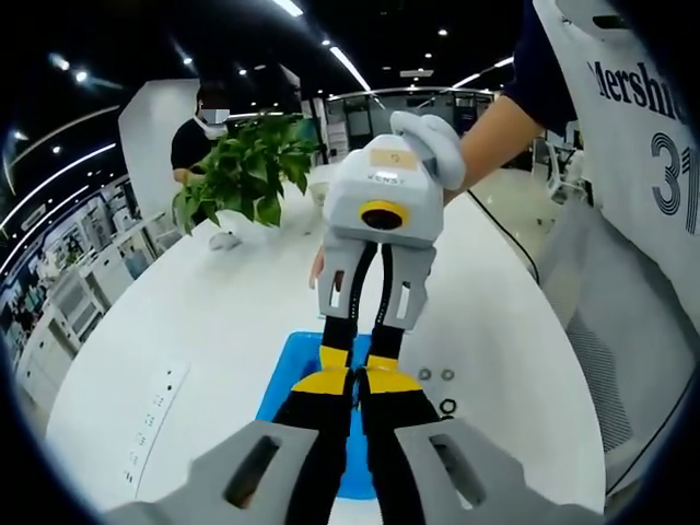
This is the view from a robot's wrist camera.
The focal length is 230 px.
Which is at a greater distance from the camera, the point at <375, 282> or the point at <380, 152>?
The point at <375, 282>
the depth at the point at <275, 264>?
~50.6 cm
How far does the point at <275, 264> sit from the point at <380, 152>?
~43.6 cm
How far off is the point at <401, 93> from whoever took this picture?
~473.9 cm
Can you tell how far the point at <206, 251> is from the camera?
~65.3 cm
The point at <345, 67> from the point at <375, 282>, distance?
~546.2 cm
